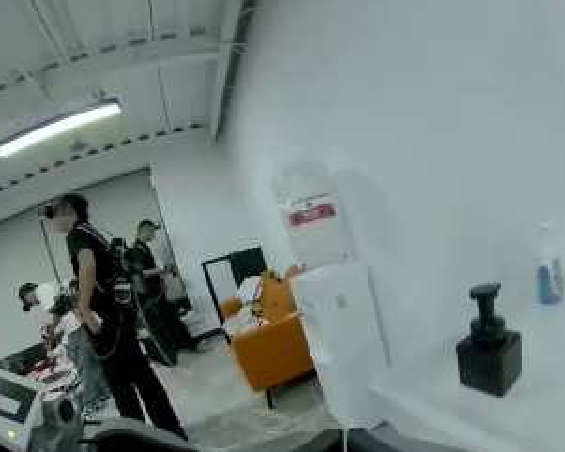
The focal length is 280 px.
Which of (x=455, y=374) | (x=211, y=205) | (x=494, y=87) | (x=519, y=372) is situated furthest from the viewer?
(x=211, y=205)

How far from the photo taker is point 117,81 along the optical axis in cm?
256.5

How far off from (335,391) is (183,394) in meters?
1.74

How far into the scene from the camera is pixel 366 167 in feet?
3.68

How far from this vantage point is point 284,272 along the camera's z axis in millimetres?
2840

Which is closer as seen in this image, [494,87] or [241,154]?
[494,87]

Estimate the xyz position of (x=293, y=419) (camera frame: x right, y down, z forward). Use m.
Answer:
(0.028, 1.158, 1.470)

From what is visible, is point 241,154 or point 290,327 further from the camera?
point 241,154

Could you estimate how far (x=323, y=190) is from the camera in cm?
124.5

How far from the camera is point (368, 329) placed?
1.19 meters

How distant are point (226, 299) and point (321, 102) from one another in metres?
2.73

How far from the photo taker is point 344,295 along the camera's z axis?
3.865ft

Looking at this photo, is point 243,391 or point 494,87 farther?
point 243,391

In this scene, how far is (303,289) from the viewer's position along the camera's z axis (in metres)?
1.25

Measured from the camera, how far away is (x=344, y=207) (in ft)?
4.45

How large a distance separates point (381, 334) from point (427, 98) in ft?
3.36

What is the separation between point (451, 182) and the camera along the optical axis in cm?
73.7

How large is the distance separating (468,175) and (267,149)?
70.19 inches

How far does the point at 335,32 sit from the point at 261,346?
1.69 m

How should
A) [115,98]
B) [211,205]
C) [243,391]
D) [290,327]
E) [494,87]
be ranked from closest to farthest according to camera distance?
[494,87] → [290,327] → [243,391] → [115,98] → [211,205]

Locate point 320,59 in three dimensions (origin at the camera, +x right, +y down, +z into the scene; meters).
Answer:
(0.146, -0.780, 1.280)

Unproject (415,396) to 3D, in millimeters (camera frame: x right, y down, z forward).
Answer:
(171, 222, 299)

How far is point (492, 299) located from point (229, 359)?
9.760 feet
